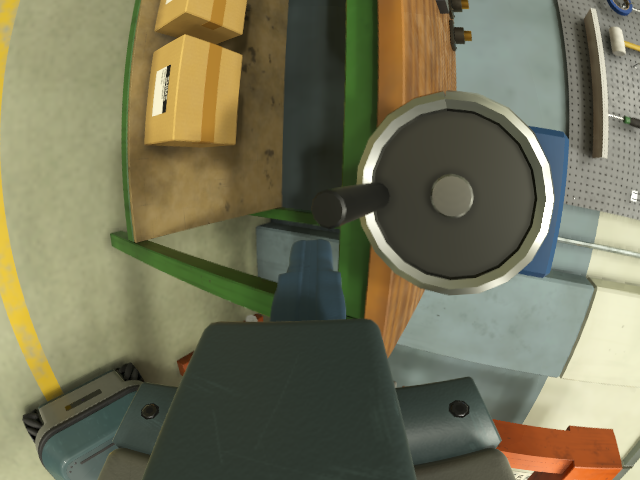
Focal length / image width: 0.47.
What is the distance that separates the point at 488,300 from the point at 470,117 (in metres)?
0.939

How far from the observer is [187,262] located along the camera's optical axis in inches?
22.35

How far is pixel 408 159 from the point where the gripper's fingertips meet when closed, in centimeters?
10.6

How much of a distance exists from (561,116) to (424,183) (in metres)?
1.018

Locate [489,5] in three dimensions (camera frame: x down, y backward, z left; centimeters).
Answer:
(-88.6, -74.6, -64.1)

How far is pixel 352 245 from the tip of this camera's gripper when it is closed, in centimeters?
20.1

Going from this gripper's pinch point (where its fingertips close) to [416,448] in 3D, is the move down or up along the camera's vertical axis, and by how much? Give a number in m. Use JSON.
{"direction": "down", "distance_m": 0.031}

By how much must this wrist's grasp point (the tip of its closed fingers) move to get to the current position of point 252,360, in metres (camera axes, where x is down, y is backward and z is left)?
(0.010, 0.128, 0.005)

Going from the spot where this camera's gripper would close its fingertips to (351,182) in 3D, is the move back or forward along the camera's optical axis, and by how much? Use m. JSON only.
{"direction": "forward", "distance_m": 0.178}

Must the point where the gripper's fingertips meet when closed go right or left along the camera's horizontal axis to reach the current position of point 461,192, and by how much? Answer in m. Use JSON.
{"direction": "right", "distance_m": 0.104}

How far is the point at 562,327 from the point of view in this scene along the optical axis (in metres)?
0.786

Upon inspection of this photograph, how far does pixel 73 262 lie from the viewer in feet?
2.188

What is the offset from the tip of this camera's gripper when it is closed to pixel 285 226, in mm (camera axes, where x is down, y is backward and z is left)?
(-71, -1220, 157)

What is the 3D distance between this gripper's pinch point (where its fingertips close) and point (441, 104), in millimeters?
138

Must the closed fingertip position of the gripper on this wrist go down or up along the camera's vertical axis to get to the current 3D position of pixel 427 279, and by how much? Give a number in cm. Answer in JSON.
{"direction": "down", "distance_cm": 2.3}

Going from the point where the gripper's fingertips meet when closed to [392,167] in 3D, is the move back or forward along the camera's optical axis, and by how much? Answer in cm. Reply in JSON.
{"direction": "forward", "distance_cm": 5.0}

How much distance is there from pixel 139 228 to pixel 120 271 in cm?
26.3

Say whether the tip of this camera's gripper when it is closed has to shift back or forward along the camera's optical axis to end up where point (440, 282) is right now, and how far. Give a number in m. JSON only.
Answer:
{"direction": "forward", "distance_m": 0.045}

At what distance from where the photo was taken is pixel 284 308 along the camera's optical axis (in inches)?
4.15

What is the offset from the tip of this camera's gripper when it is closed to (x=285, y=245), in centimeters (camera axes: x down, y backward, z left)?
(1.7, -114.9, 14.9)
